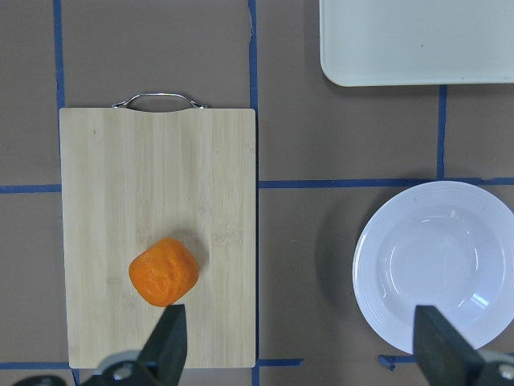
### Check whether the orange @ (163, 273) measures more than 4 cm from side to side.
Yes.

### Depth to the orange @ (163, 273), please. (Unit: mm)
424 mm.

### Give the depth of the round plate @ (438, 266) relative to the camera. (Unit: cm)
48.6 cm.

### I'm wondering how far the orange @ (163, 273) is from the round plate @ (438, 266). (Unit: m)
0.349 m.

